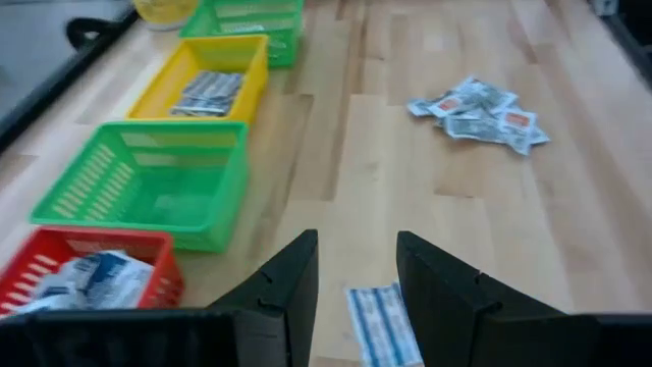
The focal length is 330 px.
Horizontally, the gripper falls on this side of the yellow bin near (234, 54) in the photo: right
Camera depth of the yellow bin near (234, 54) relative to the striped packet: farther.
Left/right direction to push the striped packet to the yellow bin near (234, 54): left.
